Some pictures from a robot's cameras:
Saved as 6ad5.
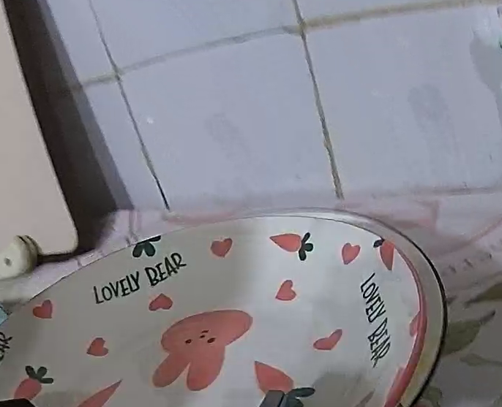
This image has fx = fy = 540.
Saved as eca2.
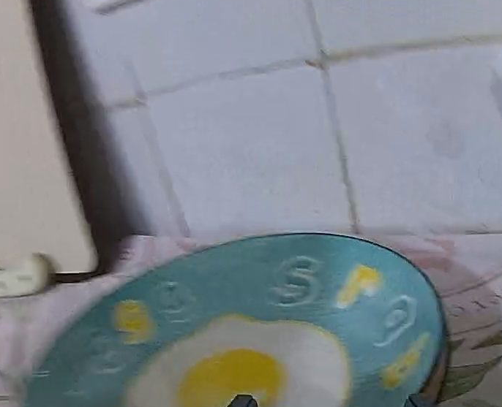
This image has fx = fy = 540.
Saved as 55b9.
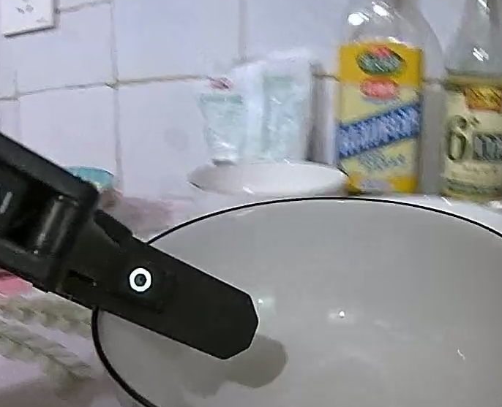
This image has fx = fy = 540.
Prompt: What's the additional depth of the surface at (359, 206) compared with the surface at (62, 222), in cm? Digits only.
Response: 8.1

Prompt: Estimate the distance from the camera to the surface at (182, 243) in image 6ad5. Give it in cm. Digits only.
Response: 25.7

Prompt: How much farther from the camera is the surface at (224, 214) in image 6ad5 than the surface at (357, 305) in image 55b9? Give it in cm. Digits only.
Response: 25.4

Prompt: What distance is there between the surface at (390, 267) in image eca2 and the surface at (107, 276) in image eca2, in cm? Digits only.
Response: 25.5

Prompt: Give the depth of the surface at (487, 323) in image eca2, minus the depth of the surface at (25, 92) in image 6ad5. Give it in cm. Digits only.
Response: -12.7

